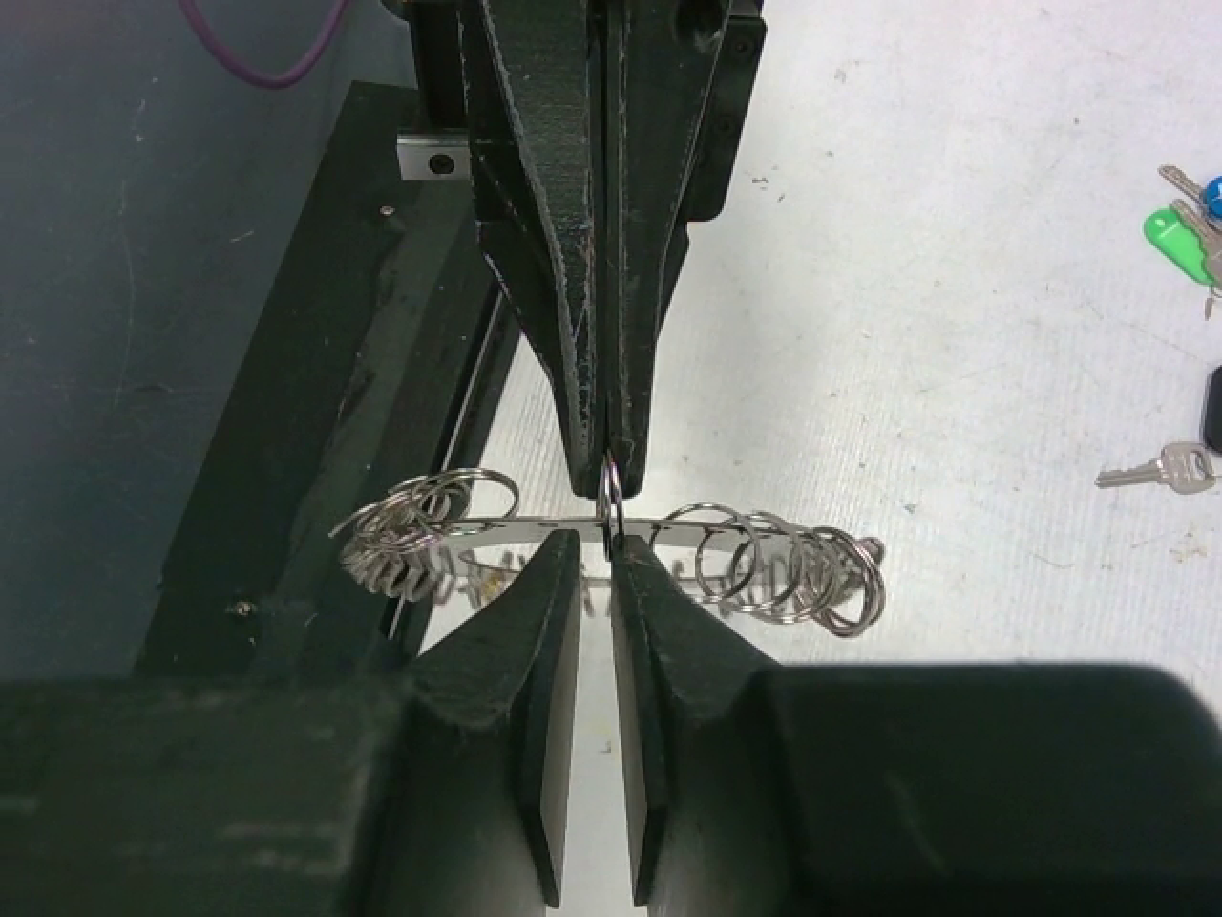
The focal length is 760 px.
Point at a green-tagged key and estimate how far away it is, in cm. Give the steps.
Position in the image: (1165, 228)
Edges: (1151, 215), (1206, 271)
Size in the image = sqrt((1206 - 1151)^2 + (271 - 215)^2) = 78 px
Real size: about 3.9 cm
Distance from the camera = focal length * real size / size in the image = 760 * 3.9 / 78 = 38.0 cm
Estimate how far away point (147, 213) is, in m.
0.475
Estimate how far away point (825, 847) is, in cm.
2.9
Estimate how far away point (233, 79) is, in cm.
49.4
